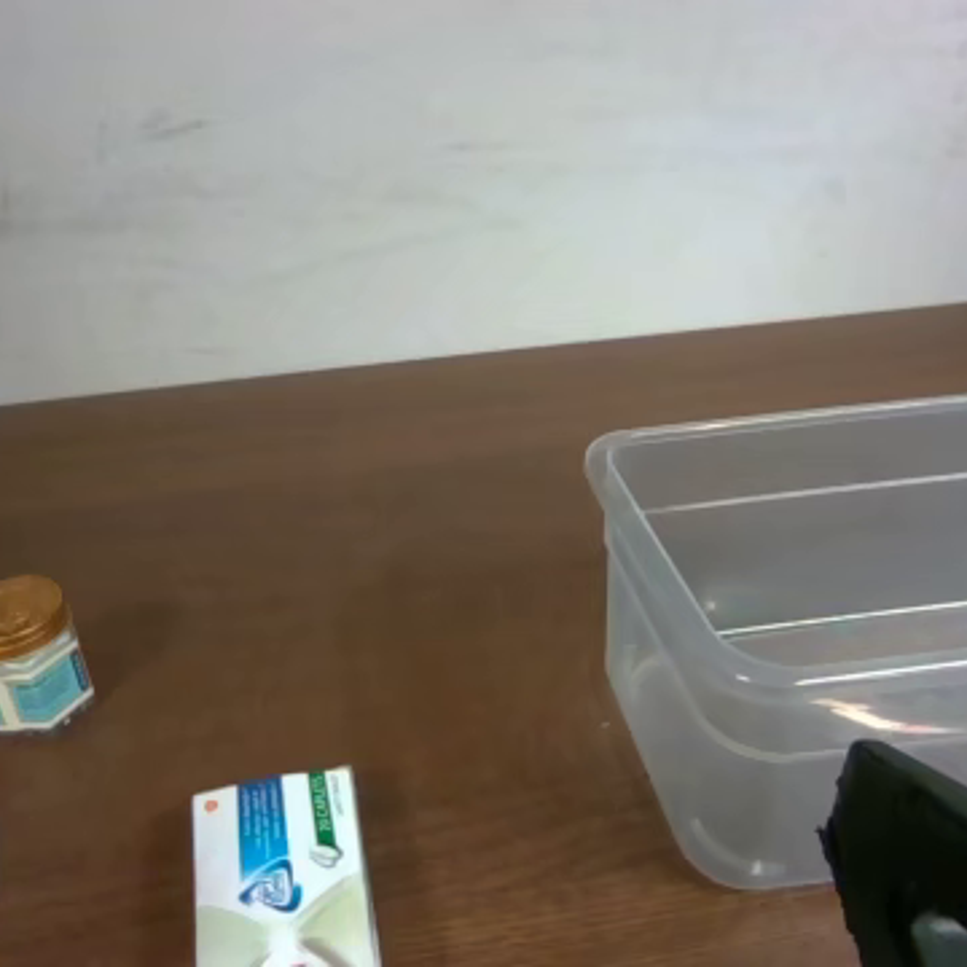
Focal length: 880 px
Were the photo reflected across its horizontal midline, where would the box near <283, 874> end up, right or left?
Left.
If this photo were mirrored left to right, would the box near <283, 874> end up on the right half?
Yes.
